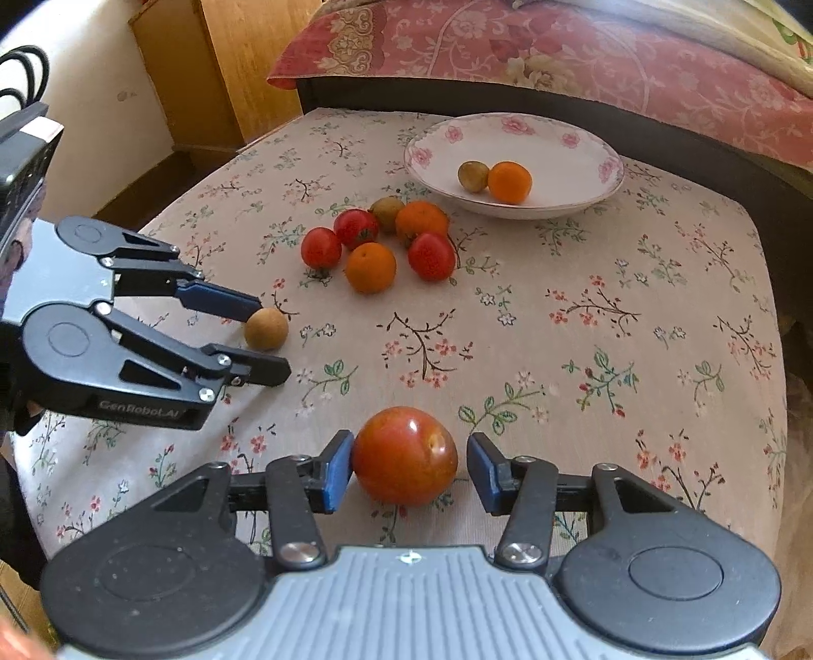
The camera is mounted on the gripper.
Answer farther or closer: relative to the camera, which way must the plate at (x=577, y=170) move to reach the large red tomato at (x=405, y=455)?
closer
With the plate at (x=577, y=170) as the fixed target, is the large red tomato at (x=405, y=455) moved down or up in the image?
up
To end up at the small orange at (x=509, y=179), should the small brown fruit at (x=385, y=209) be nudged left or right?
right
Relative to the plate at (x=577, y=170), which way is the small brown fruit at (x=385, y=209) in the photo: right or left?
left
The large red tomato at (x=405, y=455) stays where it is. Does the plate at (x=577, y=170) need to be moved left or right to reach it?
left
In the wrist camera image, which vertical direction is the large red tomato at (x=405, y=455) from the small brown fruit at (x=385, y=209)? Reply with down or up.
down
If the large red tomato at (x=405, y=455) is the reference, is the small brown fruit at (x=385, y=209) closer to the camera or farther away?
farther
